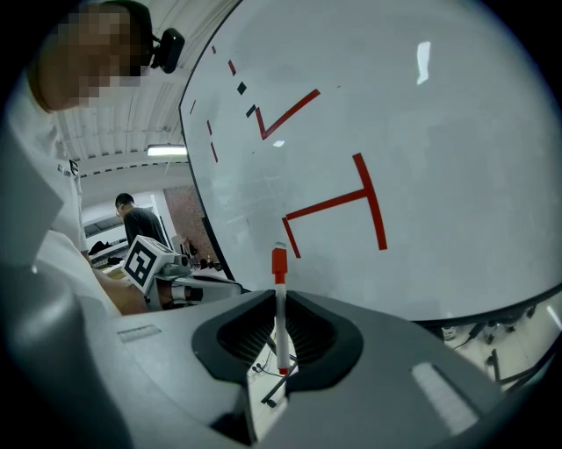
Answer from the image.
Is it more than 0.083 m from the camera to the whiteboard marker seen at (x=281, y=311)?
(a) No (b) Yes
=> (b) Yes
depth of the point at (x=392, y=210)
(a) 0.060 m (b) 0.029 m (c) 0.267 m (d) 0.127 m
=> (d) 0.127 m
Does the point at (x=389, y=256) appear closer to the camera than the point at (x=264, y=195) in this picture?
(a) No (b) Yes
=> (b) Yes
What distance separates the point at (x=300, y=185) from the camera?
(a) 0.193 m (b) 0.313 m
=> (a) 0.193 m
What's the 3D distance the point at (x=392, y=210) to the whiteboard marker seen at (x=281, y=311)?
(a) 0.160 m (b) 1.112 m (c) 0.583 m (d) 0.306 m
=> (a) 0.160 m
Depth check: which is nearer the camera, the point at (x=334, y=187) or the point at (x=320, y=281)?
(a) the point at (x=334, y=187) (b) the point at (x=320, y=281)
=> (a) the point at (x=334, y=187)
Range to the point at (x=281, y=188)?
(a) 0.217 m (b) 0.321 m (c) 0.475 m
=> (a) 0.217 m
